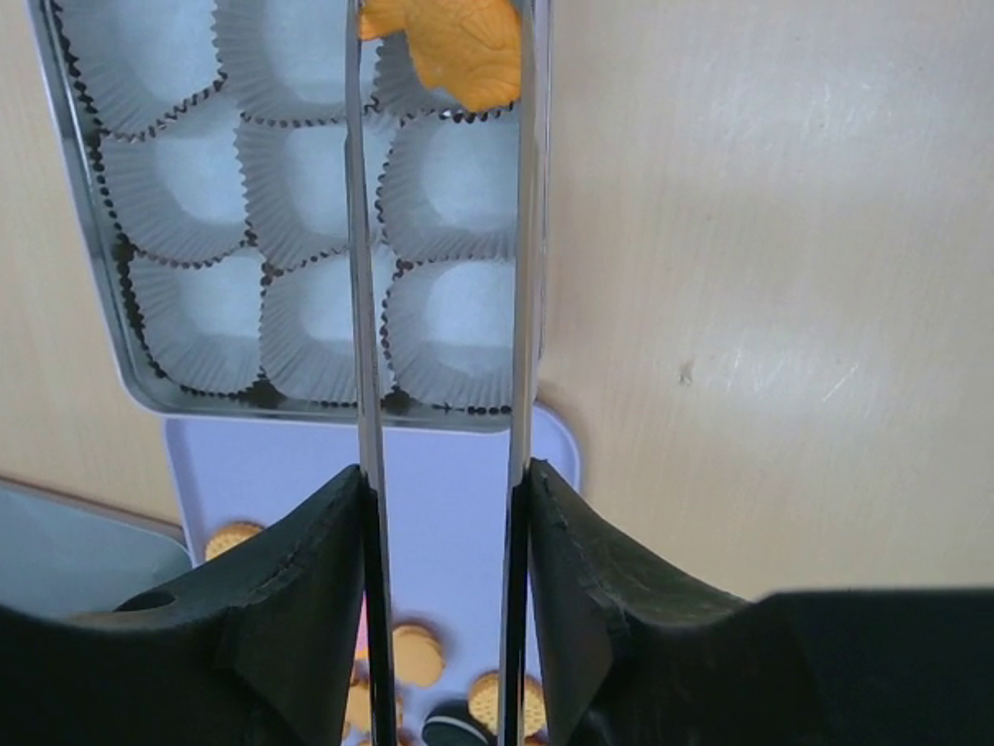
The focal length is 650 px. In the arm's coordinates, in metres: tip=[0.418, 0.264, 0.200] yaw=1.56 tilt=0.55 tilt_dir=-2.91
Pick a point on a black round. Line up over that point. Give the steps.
Black round: pixel (452, 733)
Going straight down, the gripper lands at: (507, 324)
Gap right in the image ≈ -0.034 m
Gap up in the image ≈ -0.261 m
Image right, in the arm's axes = (cos(yaw), sin(yaw)) = (cos(1.56), sin(1.56)) = (0.011, 1.000)
Image up, in the arm's axes = (-sin(yaw), cos(yaw)) = (-1.000, 0.011)
Move = gap right × image right + gap up × image up = -0.034 × (0.011, 1.000) + (-0.261) × (-1.000, 0.011) = (0.261, -0.037) m
New position = tip + move = (0.418, 0.264) + (0.261, -0.037) = (0.679, 0.227) m
Distance to move = √(0.261² + (-0.037)²) = 0.264 m
Lined up already (within 0.02 m)? 0.264 ≥ 0.02, so no
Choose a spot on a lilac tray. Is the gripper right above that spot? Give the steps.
Lilac tray: pixel (250, 470)
Going straight down, the gripper lands at: (507, 324)
Gap right in the image ≈ -0.146 m
Gap up in the image ≈ -0.093 m
Image right, in the arm's axes = (cos(yaw), sin(yaw)) = (cos(1.56), sin(1.56)) = (0.011, 1.000)
Image up, in the arm's axes = (-sin(yaw), cos(yaw)) = (-1.000, 0.011)
Move = gap right × image right + gap up × image up = -0.146 × (0.011, 1.000) + (-0.093) × (-1.000, 0.011) = (0.091, -0.147) m
New position = tip + move = (0.418, 0.264) + (0.091, -0.147) = (0.509, 0.117) m
Distance to move = √(0.091² + (-0.147)²) = 0.173 m
Lined up (within 0.02 m)? 0.173 ≥ 0.02, so no
